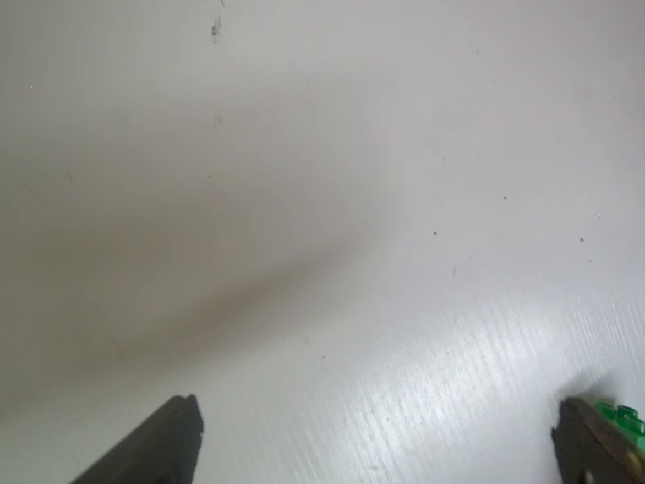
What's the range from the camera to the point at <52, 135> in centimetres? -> 14.8 centimetres.
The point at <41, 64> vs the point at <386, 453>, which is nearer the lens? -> The point at <41, 64>.
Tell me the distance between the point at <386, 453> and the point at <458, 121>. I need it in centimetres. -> 14.9 centimetres.
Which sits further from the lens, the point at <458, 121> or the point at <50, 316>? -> The point at <458, 121>.
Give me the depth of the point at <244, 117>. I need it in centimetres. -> 15.7 centimetres.
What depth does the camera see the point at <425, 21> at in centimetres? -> 16.9 centimetres.
